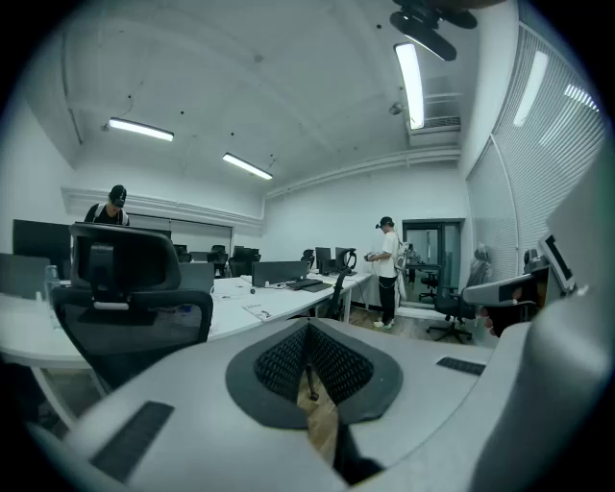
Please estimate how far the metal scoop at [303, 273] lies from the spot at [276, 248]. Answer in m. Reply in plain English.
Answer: There isn't a metal scoop in this view.
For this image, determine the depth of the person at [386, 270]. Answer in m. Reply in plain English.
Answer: The depth is 1.92 m.
